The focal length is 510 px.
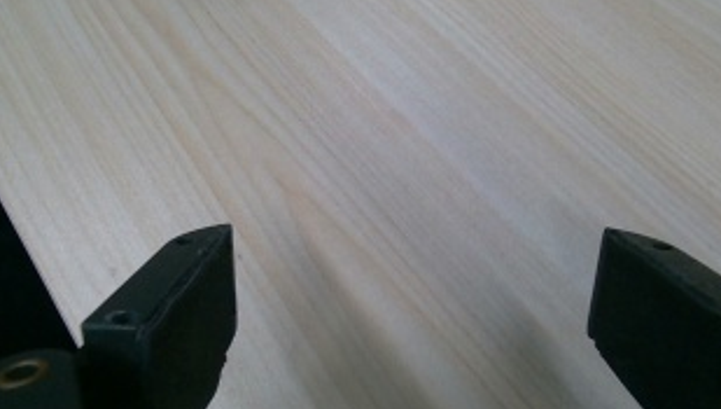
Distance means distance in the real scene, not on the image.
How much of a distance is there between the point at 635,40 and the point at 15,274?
0.909 feet

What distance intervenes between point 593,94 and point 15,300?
0.26 meters

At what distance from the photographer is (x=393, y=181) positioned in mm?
142

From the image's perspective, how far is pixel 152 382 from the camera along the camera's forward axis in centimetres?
6.4

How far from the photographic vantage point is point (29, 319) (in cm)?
23.6

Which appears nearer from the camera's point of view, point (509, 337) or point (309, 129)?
point (509, 337)

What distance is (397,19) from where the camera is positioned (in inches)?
6.40

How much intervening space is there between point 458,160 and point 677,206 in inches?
2.32

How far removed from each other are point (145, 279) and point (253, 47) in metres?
0.11

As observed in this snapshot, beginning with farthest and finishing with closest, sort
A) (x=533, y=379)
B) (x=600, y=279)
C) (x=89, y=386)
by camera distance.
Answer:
(x=533, y=379) → (x=600, y=279) → (x=89, y=386)

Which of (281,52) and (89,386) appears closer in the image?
(89,386)

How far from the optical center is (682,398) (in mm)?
72

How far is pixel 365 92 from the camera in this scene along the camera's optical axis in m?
0.15

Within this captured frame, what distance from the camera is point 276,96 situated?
0.16 meters

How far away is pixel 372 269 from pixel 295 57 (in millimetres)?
73

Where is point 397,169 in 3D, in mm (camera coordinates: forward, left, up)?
(143, -11, 10)

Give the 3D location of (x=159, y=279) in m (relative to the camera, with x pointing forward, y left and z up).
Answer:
(0.074, 0.029, -0.011)

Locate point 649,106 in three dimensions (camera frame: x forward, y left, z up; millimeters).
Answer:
(144, -83, 28)

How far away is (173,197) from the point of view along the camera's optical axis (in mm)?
146

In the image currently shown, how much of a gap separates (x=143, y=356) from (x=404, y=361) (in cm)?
7.5

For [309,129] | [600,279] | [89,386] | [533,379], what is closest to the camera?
[89,386]

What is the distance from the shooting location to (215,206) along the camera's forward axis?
0.14 metres

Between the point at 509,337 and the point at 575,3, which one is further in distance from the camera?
the point at 575,3
